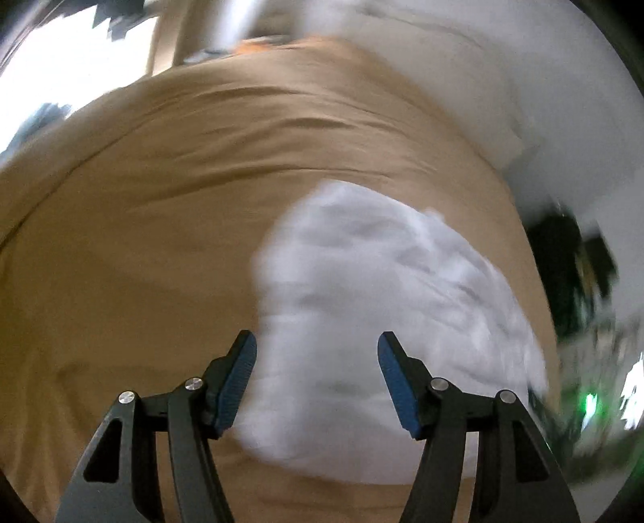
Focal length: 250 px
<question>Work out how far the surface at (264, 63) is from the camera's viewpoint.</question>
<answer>510 millimeters.</answer>
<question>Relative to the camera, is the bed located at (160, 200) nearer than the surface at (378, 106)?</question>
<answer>Yes.</answer>
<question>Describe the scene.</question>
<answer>A crumpled white cloth lies on a large surface covered in wrinkled tan fabric. Two dark gripper fingers with blue-grey pads reach in from the bottom. The background is blurry, with a bright area at the upper left, a pale wall and dark objects at the right.</answer>
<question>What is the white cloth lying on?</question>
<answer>A tan fabric surface</answer>
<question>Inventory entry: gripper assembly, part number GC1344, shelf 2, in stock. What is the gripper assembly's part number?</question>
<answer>The part number is GC1344.</answer>
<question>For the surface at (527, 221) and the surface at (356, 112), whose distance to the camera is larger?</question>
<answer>The surface at (527, 221).</answer>
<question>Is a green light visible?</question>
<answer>Yes, a small green light glows on the right side.</answer>
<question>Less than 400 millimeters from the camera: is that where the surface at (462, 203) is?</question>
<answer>No.</answer>
